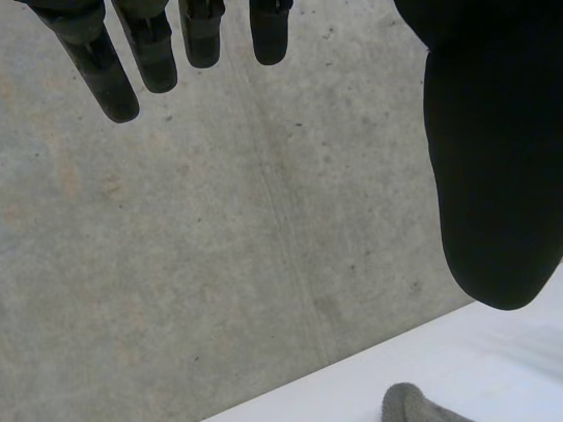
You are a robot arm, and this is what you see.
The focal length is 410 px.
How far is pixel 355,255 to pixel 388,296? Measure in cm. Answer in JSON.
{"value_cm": 10.3}
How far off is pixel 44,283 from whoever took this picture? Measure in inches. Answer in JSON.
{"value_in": 24.1}
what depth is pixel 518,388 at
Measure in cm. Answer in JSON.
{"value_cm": 54.3}
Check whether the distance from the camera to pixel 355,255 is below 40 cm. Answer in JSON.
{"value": false}
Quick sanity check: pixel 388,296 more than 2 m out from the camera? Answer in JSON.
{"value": false}
